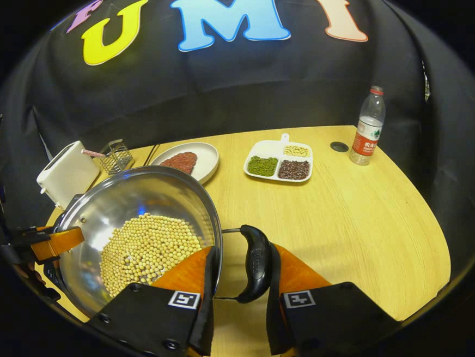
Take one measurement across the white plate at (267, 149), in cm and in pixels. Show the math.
Physical span ≈ 16.3 cm
Edge pixels: (249, 152), (312, 161)
Span in the image = √((312 − 249)² + (161 − 152)²) = 64 px
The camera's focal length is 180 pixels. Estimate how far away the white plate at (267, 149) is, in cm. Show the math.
Distance from the camera = focal length × physical span ÷ span in the image = 180 × 16.3 ÷ 64 = 45.8 cm
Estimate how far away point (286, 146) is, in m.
0.459
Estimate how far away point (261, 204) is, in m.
0.338
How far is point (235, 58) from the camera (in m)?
0.429
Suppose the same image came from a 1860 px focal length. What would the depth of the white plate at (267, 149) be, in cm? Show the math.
Distance from the camera = focal length × physical span ÷ span in the image = 1860 × 16.3 ÷ 64 = 473.7 cm
